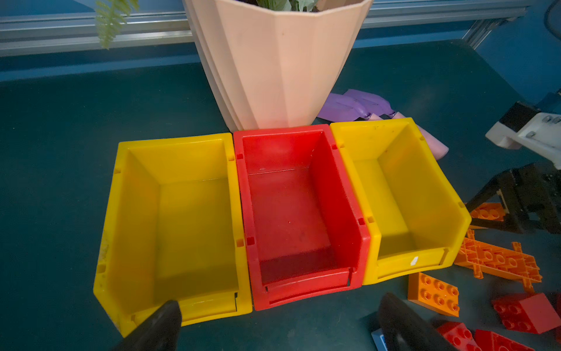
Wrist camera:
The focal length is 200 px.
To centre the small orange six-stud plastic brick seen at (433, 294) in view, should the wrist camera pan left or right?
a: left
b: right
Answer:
b
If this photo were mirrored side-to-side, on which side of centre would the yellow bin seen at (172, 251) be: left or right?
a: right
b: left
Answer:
a
